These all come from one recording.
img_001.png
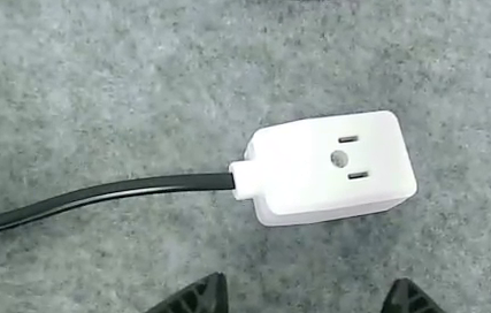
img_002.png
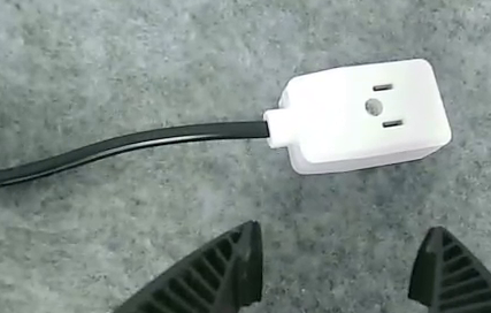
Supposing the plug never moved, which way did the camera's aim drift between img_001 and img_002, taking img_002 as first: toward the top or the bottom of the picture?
the top
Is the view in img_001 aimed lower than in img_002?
no
